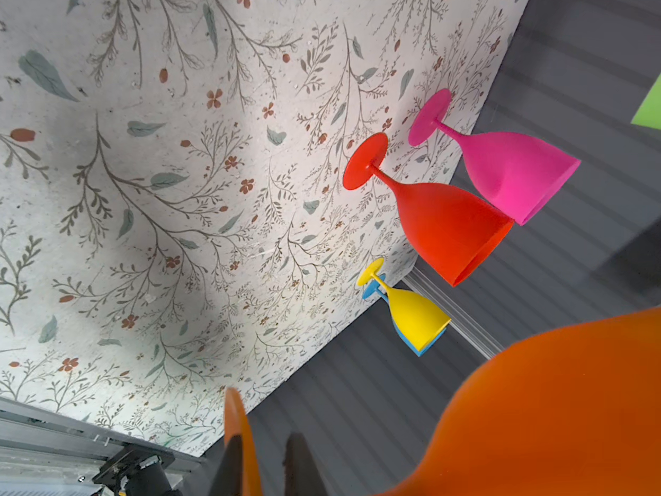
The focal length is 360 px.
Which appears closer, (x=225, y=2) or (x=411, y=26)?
(x=225, y=2)

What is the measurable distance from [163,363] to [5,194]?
11.49 inches

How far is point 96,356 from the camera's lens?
31.5 cm

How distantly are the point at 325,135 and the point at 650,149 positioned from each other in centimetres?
45.0

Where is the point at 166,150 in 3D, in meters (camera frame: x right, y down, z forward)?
(-0.117, -0.065, 0.238)

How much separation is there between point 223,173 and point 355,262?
1.353 feet

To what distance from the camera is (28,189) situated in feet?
0.599

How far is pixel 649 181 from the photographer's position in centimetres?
56.9

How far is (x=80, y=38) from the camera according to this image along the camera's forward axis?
16.1cm

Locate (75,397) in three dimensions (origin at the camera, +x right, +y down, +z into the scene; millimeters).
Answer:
(-266, 147, 330)

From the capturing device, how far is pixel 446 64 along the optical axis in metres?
0.451

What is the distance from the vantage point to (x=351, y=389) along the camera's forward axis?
944mm

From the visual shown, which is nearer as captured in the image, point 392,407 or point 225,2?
point 225,2

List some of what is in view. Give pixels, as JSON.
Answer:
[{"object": "yellow plastic wine glass", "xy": [414, 316]}]

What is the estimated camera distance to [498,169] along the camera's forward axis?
442mm

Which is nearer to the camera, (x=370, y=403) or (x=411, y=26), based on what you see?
(x=411, y=26)

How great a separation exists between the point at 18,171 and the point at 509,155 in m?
0.457

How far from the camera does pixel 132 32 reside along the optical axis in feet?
0.585
